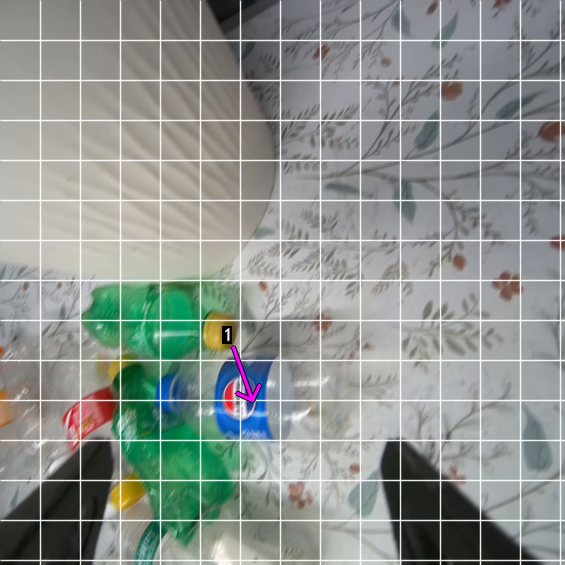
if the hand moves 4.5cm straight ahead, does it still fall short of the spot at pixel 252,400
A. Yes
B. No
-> A. Yes
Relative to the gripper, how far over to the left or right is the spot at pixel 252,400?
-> right: 0.6cm
